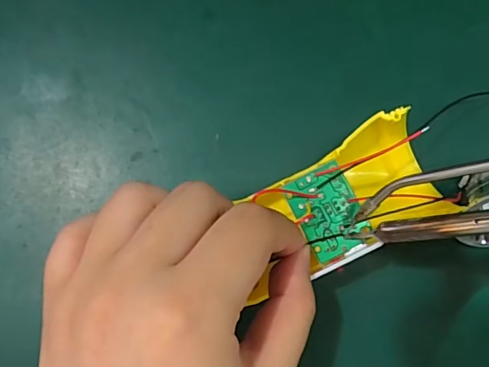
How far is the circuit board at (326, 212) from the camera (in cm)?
18.7
